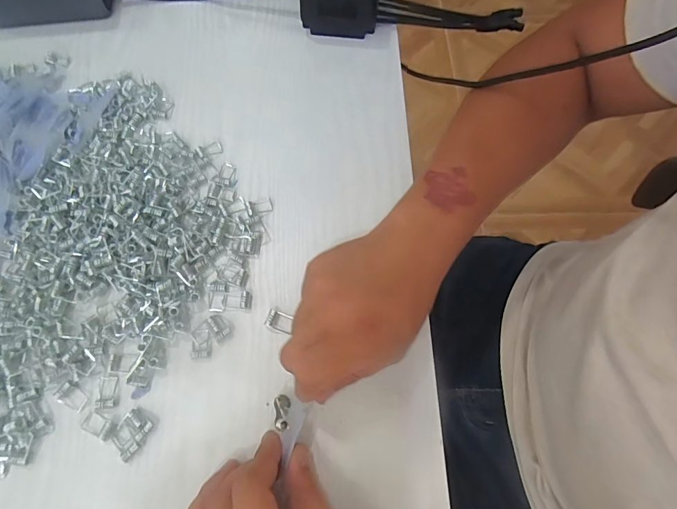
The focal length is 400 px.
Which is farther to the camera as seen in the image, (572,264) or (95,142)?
(572,264)

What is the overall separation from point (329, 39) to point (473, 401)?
0.410 metres

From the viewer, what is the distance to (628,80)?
0.983ft

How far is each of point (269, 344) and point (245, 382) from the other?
33mm

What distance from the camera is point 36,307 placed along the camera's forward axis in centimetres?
30.7

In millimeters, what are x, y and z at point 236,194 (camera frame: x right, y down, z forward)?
(-92, -55, 358)

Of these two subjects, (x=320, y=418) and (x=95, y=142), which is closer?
(x=320, y=418)

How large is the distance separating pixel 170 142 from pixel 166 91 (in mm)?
65

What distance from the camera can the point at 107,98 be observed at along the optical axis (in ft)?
1.252

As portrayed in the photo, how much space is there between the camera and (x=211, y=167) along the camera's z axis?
14.41 inches

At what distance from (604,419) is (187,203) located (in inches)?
14.25

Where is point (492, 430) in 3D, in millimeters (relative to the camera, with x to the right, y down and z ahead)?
(150, 171, 400)

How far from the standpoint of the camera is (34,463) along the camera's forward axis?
27.8cm

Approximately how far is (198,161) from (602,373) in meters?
0.366

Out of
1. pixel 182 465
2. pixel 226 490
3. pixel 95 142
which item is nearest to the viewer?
pixel 226 490

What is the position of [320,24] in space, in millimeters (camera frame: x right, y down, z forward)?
(-20, -243, 422)

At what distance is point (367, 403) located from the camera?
29.8 cm

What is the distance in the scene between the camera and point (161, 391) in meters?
0.298

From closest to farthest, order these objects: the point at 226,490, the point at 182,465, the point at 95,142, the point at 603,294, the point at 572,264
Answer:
the point at 226,490
the point at 182,465
the point at 603,294
the point at 95,142
the point at 572,264

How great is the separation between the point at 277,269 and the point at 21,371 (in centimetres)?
20.3

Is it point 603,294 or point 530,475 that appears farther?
point 530,475

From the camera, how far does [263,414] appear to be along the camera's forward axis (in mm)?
295

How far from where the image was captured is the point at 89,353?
0.988ft
